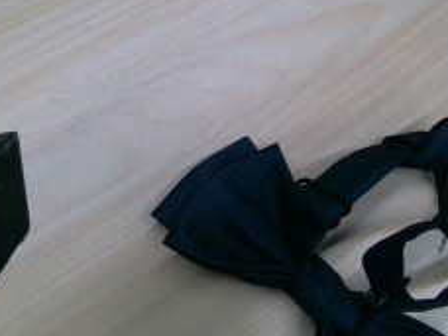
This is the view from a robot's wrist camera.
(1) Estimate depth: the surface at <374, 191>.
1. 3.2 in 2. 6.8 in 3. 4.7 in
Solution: 2
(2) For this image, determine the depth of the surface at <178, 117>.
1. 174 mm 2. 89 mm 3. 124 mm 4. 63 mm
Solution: 1
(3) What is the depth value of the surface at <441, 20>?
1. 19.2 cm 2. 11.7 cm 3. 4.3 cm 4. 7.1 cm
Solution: 1
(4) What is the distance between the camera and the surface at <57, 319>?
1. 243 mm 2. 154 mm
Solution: 2
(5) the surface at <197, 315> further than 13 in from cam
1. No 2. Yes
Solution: 1
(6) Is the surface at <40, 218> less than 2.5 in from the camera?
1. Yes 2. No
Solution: 2
